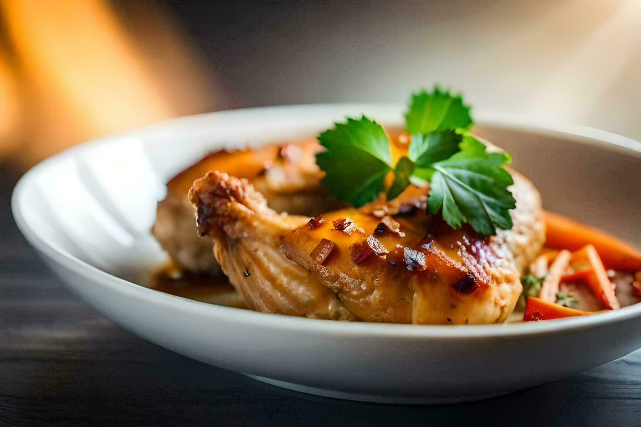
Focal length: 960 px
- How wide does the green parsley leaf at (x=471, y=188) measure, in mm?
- About 32 millimetres across.
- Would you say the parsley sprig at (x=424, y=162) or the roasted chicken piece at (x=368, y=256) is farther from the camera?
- The parsley sprig lies farther out.
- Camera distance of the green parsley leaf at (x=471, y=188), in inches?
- Depth: 14 inches.
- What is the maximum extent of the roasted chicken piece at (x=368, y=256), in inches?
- That's around 4 inches.
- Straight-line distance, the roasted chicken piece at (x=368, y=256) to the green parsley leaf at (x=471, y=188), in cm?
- That's roughly 6 centimetres.
